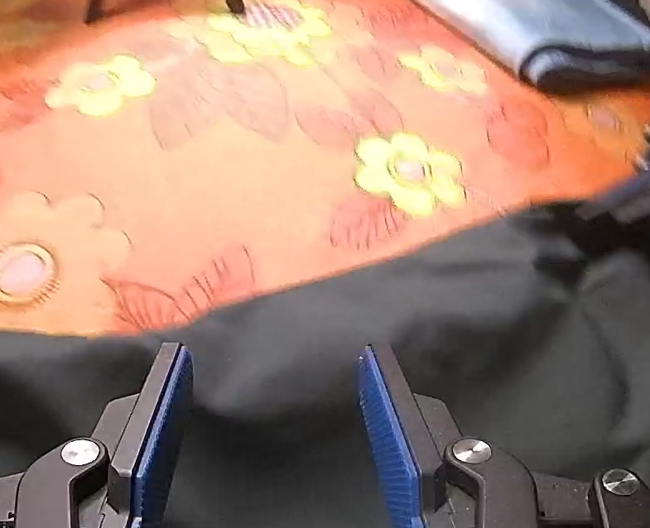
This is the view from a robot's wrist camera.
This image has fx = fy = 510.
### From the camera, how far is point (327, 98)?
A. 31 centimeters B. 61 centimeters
A.

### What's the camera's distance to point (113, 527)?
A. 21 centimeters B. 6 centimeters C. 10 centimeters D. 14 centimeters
B.

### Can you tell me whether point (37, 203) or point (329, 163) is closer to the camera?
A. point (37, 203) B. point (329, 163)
A.

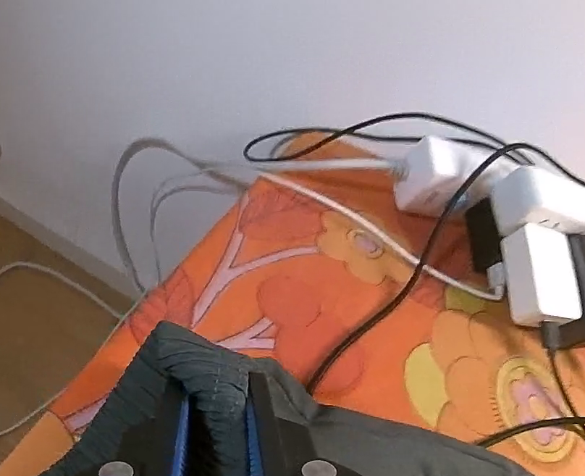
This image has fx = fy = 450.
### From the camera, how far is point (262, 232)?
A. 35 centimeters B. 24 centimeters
B.

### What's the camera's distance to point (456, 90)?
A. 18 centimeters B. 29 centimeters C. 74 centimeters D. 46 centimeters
B.

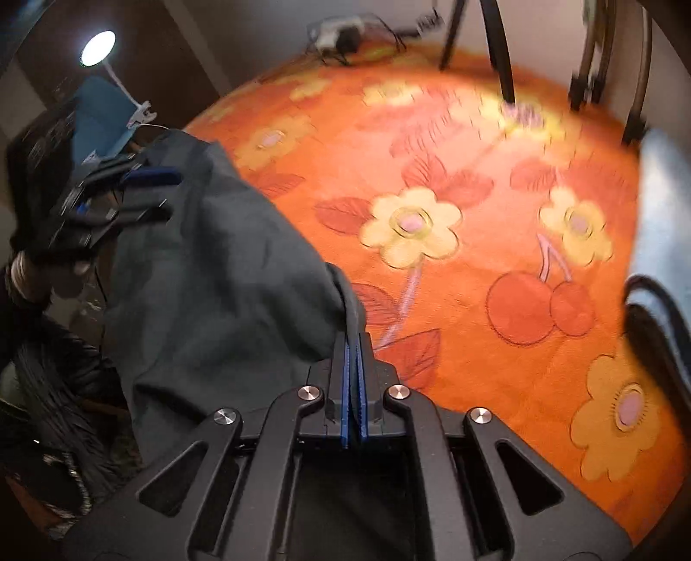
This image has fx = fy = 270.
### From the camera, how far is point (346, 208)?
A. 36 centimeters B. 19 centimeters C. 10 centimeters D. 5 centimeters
B.

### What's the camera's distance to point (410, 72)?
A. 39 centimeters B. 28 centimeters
B.

